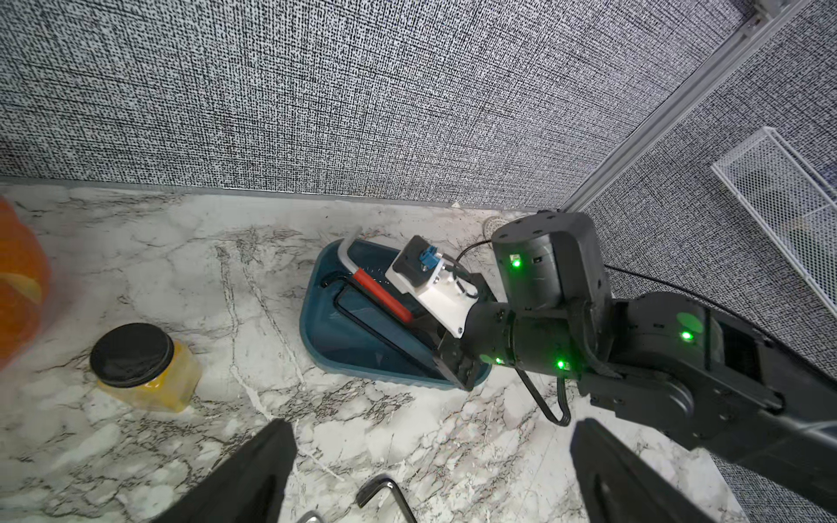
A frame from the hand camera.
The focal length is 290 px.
Q1. Need depth of the jar located at (x=146, y=369) from the camera. (Unit: millimetres) Tell me briefly.
A1. Estimated at 211 millimeters.

